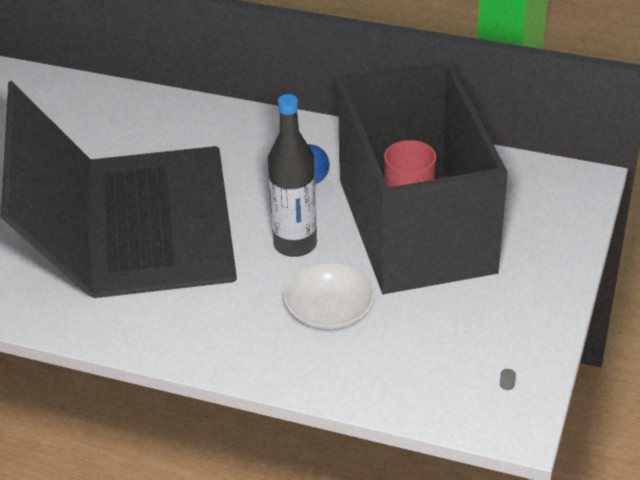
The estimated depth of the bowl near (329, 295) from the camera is 220 cm.
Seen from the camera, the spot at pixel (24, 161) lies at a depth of 222 cm.
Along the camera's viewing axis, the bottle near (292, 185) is 217 cm out.
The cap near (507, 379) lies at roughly 203 cm from the camera.
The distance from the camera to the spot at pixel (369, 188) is 216 cm.
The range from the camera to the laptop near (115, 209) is 236 cm.
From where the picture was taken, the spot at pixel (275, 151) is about 215 cm away.
